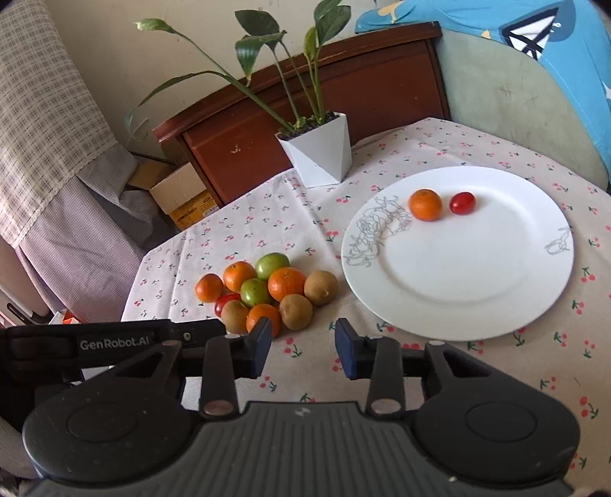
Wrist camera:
Printing this photo line by line beginning at the top, would the green fruit at (274, 261) start printing later than the white angular planter?
Yes
If both were identical tools, which would look smaller to this wrist camera, the white angular planter or the kiwi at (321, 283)?
The white angular planter
On which side should I place a label so it sits over the white plate at (480, 275), left or right?
Right
If the gripper traveled in a straight line from the camera to each object, which trip would be shorter, the white angular planter or the kiwi?
The kiwi
